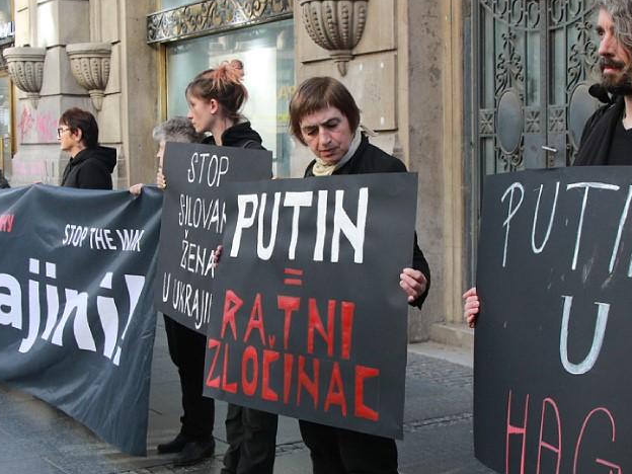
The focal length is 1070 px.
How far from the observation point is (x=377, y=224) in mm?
3326

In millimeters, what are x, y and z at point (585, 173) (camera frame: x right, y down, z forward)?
(647, -153, 2630)

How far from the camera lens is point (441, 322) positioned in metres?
8.33

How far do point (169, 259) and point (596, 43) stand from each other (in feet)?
11.8

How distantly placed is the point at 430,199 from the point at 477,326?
5277 millimetres

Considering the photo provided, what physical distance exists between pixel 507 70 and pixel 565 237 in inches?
212

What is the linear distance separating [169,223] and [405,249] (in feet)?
6.12

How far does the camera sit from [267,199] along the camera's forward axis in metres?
3.72

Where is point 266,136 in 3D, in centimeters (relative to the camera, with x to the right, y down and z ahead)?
(-48, -99, 1049)

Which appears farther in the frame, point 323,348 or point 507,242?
point 323,348

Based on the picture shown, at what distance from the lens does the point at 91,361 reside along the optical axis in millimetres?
5651

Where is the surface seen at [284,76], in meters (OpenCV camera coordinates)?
(-0.31, -1.55, 10.30)

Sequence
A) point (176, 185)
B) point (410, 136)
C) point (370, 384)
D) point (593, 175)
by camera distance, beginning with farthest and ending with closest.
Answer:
point (410, 136) > point (176, 185) > point (370, 384) > point (593, 175)

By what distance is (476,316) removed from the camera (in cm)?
300

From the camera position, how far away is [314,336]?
3529 millimetres

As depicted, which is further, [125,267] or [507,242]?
[125,267]

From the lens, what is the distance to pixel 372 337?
3.35 metres

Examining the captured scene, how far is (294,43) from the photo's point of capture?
1007 centimetres

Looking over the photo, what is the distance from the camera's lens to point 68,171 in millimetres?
6254

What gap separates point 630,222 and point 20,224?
4.61 metres

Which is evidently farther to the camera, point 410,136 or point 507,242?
point 410,136

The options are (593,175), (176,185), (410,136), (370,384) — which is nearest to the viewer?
(593,175)

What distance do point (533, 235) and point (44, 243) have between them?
3.97m
